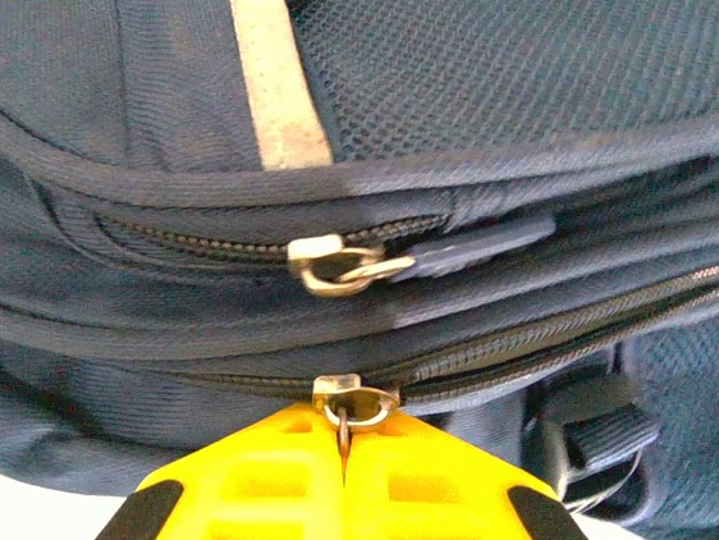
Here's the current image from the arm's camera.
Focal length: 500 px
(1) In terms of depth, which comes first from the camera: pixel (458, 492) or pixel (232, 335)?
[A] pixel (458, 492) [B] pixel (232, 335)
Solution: A
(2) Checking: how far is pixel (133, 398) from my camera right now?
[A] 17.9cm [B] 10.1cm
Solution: B
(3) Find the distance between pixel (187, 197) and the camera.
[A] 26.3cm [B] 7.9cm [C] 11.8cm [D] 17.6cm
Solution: B
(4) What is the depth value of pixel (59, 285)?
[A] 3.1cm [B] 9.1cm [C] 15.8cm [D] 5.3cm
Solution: B
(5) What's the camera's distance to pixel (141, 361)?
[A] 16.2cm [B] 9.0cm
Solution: B
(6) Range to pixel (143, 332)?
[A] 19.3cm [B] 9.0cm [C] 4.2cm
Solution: B
